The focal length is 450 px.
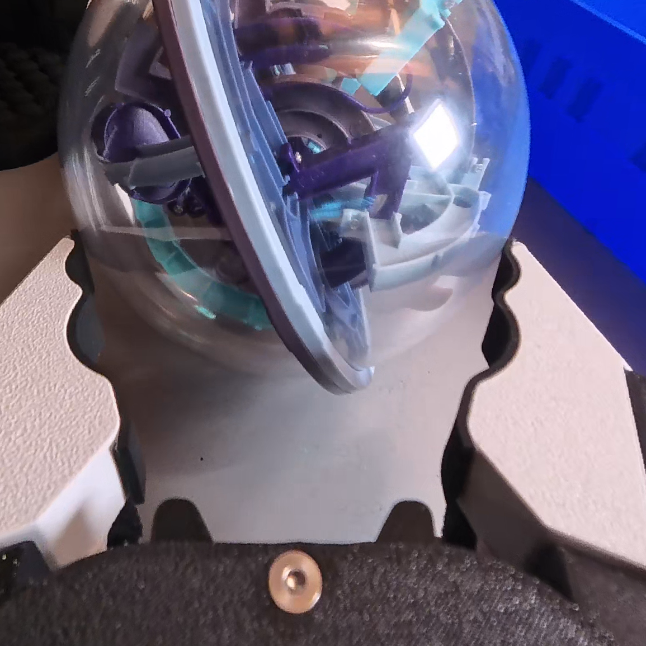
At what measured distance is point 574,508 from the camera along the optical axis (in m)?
0.066

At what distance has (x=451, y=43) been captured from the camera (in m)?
0.110

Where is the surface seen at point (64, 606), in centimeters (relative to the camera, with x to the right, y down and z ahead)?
(-2.8, 2.9, 5.0)

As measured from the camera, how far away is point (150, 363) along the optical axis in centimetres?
19.9

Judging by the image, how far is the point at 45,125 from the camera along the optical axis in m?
0.250

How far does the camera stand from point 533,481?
0.069m

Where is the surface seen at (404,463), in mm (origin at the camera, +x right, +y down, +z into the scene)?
(31, 54, 193)

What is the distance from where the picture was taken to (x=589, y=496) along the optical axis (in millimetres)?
68

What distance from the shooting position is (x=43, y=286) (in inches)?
3.84

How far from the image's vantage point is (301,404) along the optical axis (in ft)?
0.652

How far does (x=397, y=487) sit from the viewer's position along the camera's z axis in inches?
7.39

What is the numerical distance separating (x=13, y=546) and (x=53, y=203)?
0.233m

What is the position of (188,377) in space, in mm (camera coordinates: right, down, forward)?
(-60, 22, 198)
